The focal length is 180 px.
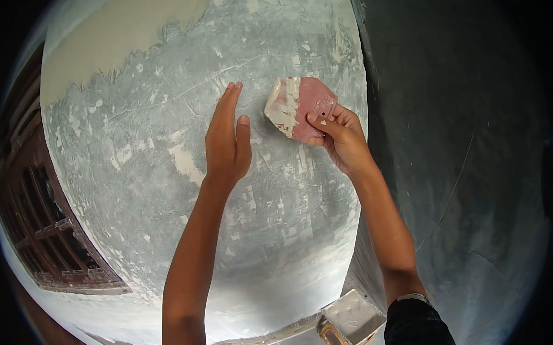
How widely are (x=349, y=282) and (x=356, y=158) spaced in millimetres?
1770

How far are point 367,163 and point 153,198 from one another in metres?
0.432

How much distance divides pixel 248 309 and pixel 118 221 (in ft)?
2.065

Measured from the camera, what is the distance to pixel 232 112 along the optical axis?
9.55 inches

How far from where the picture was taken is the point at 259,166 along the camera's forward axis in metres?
0.414

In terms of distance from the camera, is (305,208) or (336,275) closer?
(305,208)

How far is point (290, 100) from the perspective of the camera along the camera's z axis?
261 millimetres

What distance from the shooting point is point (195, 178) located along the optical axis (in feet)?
1.216

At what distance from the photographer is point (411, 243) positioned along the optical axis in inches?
10.18

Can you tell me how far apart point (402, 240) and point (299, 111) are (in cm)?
28.6

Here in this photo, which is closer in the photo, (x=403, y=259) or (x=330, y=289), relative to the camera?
(x=403, y=259)

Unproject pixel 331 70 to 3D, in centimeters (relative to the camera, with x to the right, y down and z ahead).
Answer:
(13.3, -25.1, 38.3)

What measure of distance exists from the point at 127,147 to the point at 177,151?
0.386 ft

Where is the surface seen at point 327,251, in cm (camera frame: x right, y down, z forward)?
(19.4, 29.9, 63.0)

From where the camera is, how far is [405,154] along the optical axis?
0.415 metres

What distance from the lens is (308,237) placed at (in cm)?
55.8

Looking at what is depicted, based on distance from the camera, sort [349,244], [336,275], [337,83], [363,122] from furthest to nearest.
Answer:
[336,275] → [349,244] → [363,122] → [337,83]

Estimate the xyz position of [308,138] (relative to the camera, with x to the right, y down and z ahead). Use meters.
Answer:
(0.050, -0.054, 0.283)

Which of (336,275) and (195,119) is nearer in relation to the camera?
(195,119)

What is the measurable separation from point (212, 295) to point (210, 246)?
442 millimetres

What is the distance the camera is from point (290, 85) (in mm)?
254

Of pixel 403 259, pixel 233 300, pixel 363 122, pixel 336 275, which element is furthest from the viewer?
pixel 336 275

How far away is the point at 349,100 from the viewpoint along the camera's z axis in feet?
1.408
